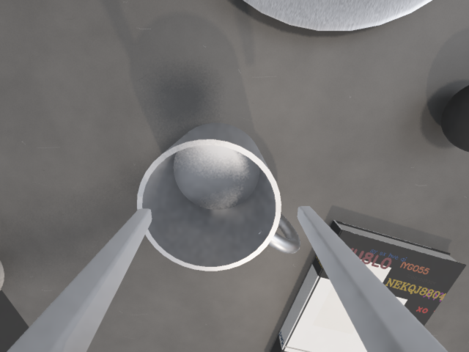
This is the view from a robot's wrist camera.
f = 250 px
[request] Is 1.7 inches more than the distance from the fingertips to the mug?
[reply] No
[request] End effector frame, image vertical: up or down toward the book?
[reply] Down
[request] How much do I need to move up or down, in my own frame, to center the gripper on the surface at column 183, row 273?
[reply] 4.7 inches down
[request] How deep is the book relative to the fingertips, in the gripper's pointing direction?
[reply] Approximately 2.7 inches
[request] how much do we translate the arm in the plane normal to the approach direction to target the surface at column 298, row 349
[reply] 3.0 inches to the right, 8.0 inches down
